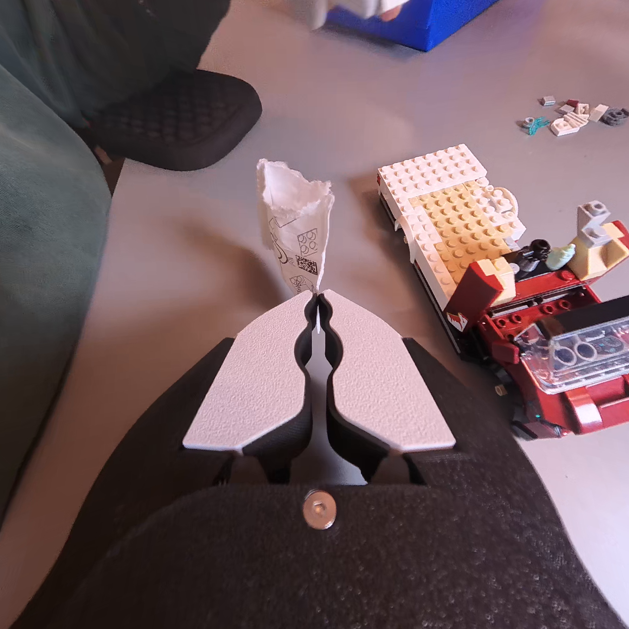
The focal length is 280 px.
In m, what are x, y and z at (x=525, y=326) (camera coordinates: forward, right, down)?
(0.136, 0.103, 0.005)

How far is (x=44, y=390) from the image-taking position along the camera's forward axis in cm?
17.3

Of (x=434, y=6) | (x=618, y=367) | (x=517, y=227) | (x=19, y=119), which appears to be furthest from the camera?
(x=434, y=6)

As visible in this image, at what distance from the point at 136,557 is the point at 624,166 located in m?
0.327

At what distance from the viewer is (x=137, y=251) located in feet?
0.759

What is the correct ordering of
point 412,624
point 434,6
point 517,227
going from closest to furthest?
point 412,624 → point 517,227 → point 434,6

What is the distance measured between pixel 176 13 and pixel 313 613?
0.390 metres

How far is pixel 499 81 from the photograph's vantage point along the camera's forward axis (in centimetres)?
25.7

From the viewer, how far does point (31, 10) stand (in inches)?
9.56

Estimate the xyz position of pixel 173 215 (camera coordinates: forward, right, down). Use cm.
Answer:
(24.4, -12.0, -8.5)

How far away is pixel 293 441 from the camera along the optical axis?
7.2 centimetres

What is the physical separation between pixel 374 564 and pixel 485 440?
3.8cm

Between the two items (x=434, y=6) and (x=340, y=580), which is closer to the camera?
(x=340, y=580)

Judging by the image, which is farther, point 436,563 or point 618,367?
point 618,367

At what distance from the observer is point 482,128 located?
0.768ft

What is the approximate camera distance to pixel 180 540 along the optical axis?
0.047 metres

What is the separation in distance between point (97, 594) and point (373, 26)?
1.495 feet

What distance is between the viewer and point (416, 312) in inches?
6.87

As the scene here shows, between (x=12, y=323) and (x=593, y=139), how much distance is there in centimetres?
41.1

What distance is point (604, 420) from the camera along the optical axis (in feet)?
0.352

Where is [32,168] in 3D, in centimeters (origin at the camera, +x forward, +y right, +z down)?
(19.6, -19.2, -10.0)

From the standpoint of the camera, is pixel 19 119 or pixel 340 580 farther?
pixel 19 119

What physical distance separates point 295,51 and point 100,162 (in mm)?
257
